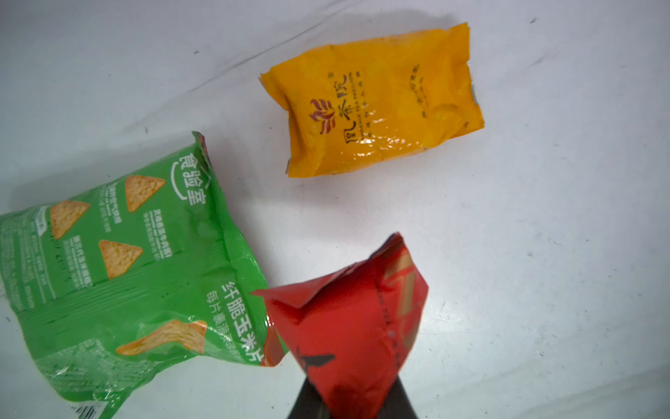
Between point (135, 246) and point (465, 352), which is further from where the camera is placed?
point (465, 352)

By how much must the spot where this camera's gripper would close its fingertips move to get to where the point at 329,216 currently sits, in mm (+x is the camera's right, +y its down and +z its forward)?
(-8, -46, 51)

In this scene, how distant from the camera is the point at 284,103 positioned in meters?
0.112

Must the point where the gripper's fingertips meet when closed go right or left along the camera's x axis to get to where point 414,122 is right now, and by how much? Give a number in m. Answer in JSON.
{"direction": "right", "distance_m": 0.033}

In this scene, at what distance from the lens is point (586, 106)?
0.140 meters

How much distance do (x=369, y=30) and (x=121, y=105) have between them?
143 millimetres

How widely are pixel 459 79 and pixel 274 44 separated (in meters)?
0.098

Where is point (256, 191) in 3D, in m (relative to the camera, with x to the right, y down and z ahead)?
(-0.052, -0.010, 0.142)

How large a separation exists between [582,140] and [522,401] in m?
0.184

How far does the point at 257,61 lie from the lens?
0.425 ft

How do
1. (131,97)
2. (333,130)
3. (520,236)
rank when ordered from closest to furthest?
(333,130) < (131,97) < (520,236)

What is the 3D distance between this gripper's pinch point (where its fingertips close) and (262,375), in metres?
0.111

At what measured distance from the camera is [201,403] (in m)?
0.171

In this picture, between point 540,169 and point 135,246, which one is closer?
point 135,246

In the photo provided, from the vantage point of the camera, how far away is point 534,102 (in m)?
0.139

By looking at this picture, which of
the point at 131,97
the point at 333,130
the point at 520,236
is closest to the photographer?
the point at 333,130

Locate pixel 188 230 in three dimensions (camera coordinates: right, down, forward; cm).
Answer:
(-7.6, 1.0, 11.5)

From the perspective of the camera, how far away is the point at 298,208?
145 millimetres

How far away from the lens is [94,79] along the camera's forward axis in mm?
128

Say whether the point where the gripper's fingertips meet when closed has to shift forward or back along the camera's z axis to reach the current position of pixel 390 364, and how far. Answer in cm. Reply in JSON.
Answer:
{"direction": "back", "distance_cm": 3.0}

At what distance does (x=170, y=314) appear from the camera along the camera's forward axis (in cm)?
11.1

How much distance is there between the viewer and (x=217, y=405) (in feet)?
0.565

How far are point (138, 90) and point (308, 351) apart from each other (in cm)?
15.7

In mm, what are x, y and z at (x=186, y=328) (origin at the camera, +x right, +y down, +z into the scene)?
(-78, 56, 117)

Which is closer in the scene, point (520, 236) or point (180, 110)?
point (180, 110)

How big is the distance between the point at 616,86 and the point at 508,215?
92 millimetres
